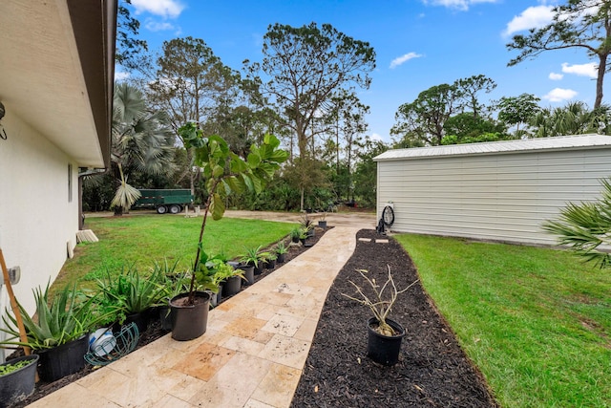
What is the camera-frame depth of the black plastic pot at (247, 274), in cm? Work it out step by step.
Opposite edges: (247, 264), (247, 285)
Real size across the line of sight: about 30.5 cm
Size in pixels = 285 - 264 = 21 px
Focal length: about 250 px
Depth = focal length * real size / size in pixels = 250 * 30.5 / 21 = 363.1 cm
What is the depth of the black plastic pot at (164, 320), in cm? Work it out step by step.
Opposite edges: (164, 306), (166, 331)
Real size across the line of sight: about 23.5 cm
Size in pixels = sqrt((166 - 164)^2 + (331 - 306)^2) = 25 px
Depth = focal length * real size / size in pixels = 250 * 23.5 / 25 = 235.0 cm
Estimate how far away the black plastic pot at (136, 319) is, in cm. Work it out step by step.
Opposite edges: (124, 321), (149, 321)
Real size across the line of sight: about 22.7 cm
Size in pixels = 149 - 124 = 25 px
Depth = focal length * real size / size in pixels = 250 * 22.7 / 25 = 227.0 cm
